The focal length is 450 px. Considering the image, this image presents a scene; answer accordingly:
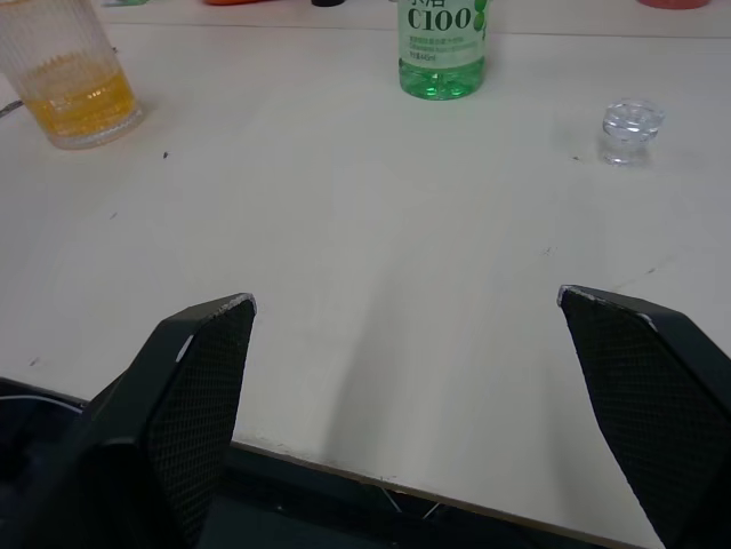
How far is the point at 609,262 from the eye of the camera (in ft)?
0.656

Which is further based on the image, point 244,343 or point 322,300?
point 322,300

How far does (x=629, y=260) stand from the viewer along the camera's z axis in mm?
200

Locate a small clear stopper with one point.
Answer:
(631, 121)

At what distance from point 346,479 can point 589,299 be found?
0.116 meters

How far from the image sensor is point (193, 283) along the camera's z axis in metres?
0.214

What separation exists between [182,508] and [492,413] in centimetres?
11.8

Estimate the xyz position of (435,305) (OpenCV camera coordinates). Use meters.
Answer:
(0.030, 0.016, 0.192)

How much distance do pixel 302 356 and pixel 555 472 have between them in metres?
0.099

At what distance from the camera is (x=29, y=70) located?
0.278 metres

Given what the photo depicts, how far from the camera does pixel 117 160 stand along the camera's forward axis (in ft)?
0.992

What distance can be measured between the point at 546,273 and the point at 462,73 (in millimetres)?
177

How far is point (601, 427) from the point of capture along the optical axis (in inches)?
3.42

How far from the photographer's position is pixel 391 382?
0.169 m

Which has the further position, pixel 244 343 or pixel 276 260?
pixel 276 260

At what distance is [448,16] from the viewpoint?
281 millimetres

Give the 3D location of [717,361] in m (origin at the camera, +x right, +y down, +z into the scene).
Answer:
(0.052, 0.014, 0.064)

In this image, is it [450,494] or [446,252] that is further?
[446,252]
